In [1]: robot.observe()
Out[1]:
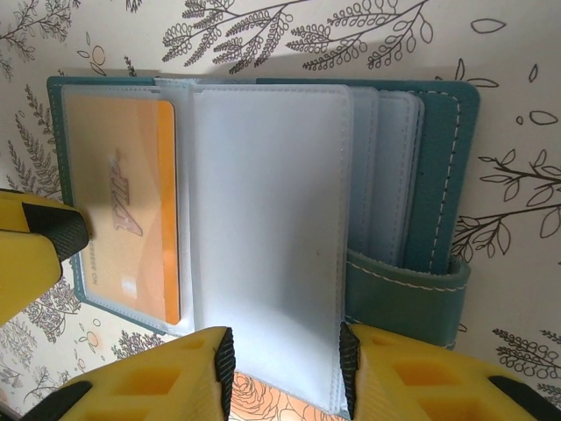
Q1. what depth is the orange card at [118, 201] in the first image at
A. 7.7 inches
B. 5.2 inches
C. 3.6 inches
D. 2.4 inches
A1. B

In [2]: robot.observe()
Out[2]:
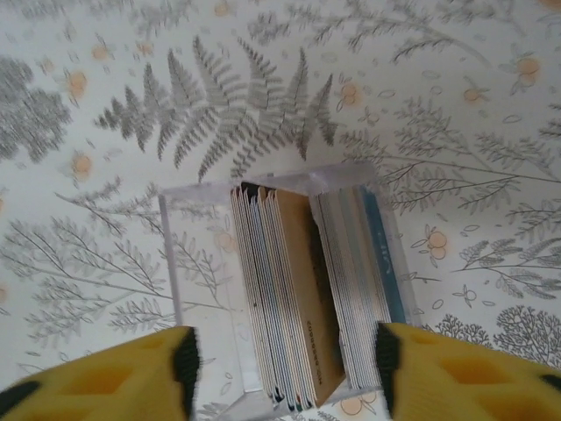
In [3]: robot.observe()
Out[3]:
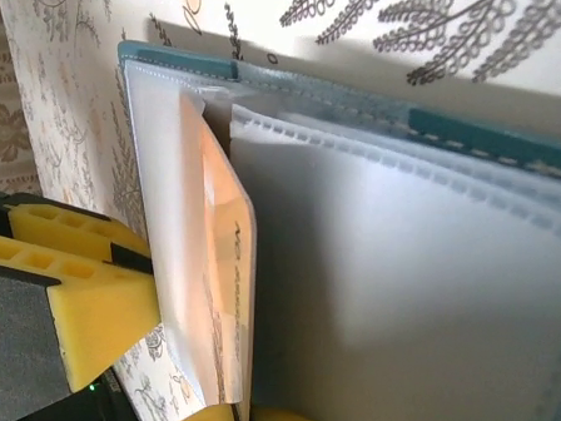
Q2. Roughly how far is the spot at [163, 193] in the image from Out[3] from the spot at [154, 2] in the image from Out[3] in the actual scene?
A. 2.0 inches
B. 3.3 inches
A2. A

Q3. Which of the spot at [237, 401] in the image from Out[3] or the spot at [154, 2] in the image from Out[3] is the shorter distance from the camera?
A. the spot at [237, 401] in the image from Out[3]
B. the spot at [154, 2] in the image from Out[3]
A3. A

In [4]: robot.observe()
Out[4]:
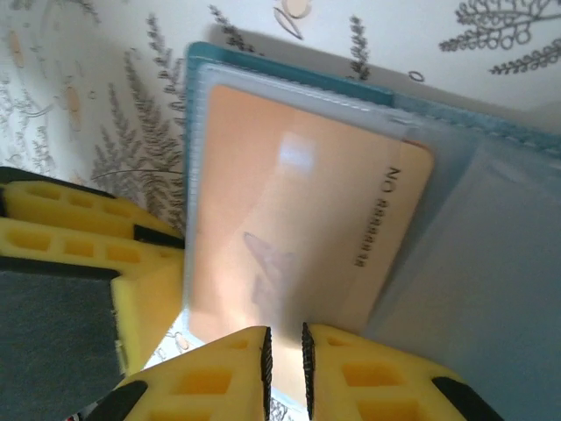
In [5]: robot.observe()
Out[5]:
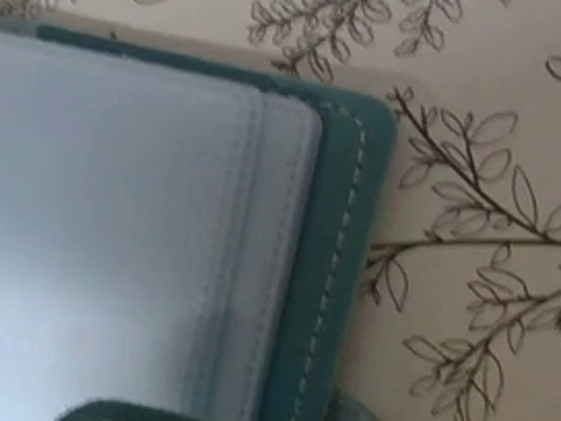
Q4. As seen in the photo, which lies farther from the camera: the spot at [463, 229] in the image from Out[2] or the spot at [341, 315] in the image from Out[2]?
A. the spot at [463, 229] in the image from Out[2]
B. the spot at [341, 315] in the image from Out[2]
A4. A

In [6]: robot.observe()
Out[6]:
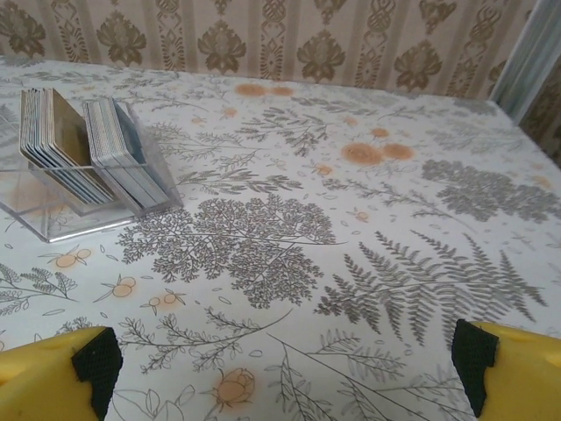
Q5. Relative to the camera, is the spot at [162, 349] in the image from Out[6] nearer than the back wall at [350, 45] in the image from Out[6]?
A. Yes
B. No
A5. A

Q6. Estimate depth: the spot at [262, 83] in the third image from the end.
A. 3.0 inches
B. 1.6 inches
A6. A

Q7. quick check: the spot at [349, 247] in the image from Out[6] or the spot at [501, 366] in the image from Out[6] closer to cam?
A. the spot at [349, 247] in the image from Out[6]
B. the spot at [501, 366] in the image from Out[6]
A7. B

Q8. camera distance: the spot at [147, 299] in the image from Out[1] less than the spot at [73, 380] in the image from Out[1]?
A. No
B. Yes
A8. A

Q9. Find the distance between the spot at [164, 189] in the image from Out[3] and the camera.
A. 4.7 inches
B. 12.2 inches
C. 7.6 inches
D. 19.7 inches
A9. A

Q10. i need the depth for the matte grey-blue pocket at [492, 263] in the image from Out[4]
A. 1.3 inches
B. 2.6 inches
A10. B

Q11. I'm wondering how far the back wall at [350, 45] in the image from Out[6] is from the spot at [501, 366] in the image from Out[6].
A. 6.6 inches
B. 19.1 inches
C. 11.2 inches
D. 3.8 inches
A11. B

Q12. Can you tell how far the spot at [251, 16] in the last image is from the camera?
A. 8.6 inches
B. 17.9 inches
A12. B

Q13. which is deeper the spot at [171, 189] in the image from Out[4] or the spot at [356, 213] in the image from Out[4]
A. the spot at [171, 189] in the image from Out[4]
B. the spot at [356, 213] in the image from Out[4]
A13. A

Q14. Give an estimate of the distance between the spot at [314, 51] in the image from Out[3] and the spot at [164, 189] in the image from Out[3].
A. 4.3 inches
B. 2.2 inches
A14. B

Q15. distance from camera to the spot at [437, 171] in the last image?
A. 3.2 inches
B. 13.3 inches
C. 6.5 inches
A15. B

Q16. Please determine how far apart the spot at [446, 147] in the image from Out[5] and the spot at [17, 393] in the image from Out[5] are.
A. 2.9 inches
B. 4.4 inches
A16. A

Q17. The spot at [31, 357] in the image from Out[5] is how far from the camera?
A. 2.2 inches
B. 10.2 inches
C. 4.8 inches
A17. C

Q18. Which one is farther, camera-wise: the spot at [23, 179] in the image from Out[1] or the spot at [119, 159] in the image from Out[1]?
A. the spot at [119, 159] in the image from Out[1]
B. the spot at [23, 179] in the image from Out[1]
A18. B

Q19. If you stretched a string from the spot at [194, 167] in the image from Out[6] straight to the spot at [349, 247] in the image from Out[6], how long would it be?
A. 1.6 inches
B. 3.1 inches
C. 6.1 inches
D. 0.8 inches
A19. C

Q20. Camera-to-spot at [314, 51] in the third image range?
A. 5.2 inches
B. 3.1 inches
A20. B

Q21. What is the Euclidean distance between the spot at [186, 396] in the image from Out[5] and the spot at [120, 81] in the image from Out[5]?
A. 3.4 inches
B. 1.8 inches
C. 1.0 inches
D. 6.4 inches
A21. B

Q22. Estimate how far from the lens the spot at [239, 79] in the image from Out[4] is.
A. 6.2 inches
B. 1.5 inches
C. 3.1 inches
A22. C

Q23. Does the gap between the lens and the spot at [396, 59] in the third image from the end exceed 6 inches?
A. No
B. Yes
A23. A

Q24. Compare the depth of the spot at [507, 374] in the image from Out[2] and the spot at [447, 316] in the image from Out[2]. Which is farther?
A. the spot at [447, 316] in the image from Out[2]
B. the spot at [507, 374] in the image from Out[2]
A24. A

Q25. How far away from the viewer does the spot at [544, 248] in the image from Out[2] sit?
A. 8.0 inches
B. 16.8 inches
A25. A

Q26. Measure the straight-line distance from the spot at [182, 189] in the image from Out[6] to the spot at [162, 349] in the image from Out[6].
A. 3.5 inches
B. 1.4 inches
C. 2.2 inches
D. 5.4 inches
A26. D

